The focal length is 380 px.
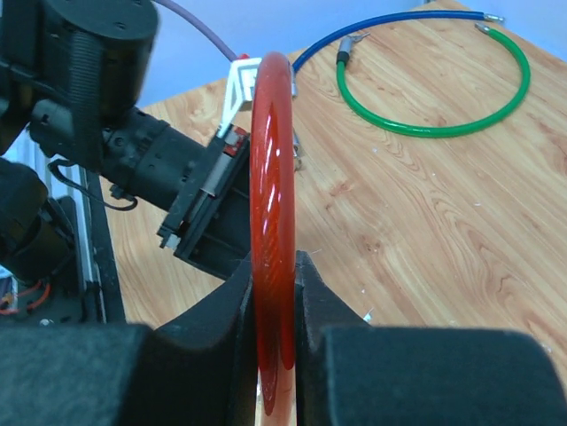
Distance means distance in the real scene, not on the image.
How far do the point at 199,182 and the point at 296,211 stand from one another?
22.0cm

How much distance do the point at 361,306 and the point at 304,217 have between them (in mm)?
128

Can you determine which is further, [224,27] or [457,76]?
[224,27]

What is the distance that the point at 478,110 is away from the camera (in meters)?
0.526

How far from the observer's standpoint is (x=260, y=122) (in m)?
0.103

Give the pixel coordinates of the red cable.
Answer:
(271, 177)

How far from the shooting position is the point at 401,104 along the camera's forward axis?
0.557 metres

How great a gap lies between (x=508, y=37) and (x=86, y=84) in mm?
652

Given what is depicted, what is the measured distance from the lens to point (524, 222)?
0.412 meters

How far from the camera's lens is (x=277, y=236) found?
0.335 feet

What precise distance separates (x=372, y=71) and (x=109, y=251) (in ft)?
1.559

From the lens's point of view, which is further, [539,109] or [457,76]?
[457,76]

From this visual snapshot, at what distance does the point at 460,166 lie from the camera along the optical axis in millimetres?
471

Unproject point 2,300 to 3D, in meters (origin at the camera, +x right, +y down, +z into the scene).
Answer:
(-0.320, 0.099, 0.441)

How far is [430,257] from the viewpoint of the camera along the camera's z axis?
0.403 m

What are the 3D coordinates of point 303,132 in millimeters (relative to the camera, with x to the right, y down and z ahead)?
(29, -115, 547)

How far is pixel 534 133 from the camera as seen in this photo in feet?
1.594

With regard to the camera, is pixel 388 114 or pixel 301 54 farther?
pixel 301 54
